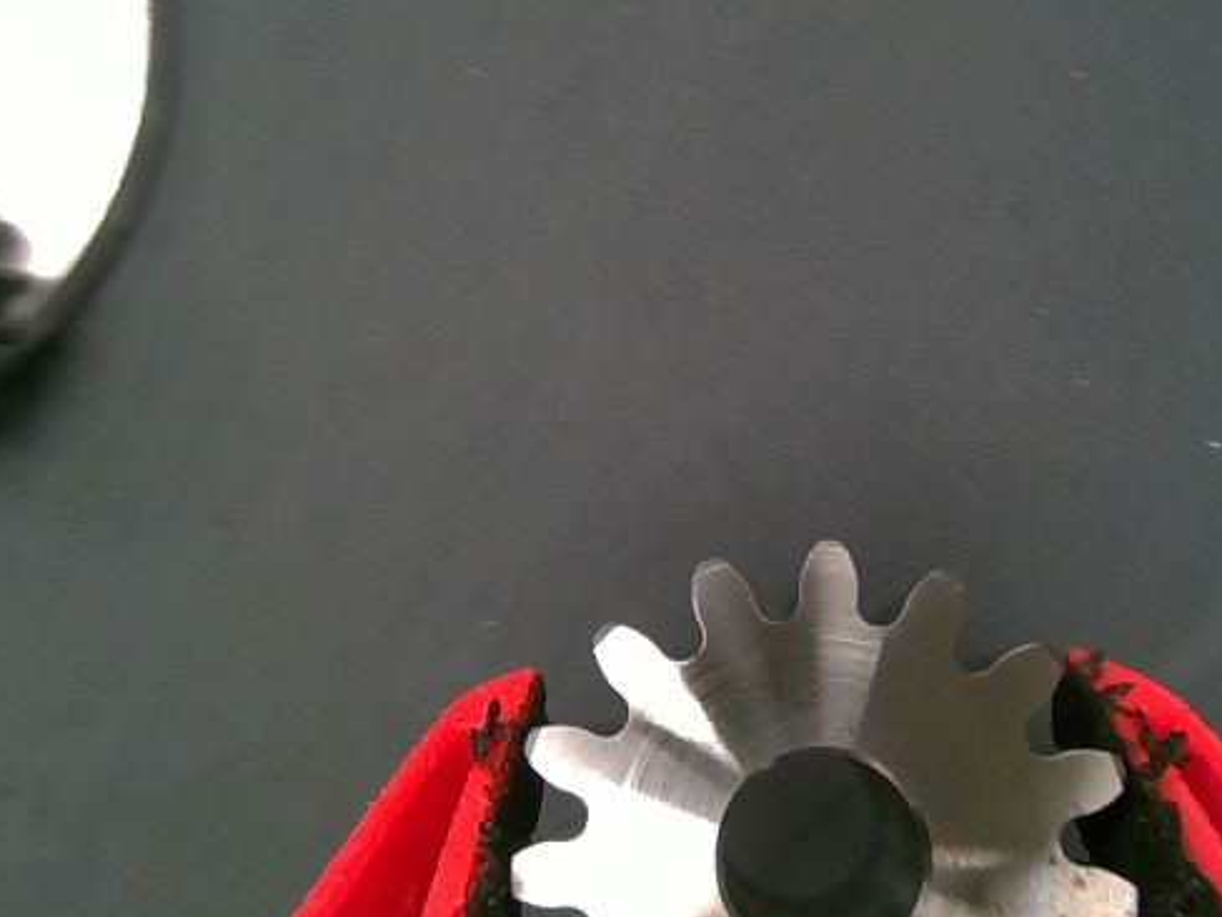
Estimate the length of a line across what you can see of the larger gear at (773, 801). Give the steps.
Real size: about 4.1 cm
Endpoints: (584, 801), (1108, 801)
Apparent size = 1108 - 584 = 524 px
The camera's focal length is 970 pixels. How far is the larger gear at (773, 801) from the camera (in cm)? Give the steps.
Distance = focal length * real size / apparent size = 970 * 4.1 / 524 = 7.6 cm
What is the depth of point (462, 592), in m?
0.158
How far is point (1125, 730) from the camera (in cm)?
8.0
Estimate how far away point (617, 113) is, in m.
0.161
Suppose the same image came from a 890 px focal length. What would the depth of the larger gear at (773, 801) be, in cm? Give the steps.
Distance = focal length * real size / apparent size = 890 * 4.1 / 524 = 7.0 cm
